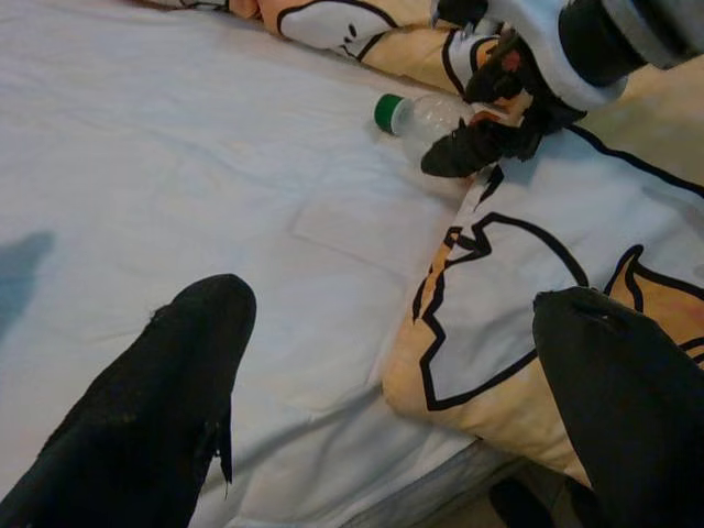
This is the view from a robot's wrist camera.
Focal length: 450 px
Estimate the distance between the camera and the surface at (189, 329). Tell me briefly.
About 0.073 meters from the camera.

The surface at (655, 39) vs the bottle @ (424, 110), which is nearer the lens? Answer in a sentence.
It looks like the surface at (655, 39) is nearer.

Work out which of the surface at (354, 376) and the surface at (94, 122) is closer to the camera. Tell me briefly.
Looks like the surface at (354, 376).

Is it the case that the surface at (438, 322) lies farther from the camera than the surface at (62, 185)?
no

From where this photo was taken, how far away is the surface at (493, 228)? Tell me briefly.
About 0.272 meters.

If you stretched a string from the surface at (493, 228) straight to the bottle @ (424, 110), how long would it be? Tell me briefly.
Straight line: 0.140 meters.

